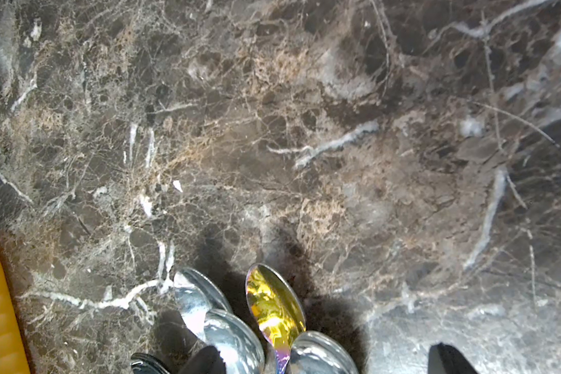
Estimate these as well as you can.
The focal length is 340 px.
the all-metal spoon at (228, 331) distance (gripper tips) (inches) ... 4.1
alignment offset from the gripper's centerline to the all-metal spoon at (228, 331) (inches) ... left by 2.0, down by 2.6
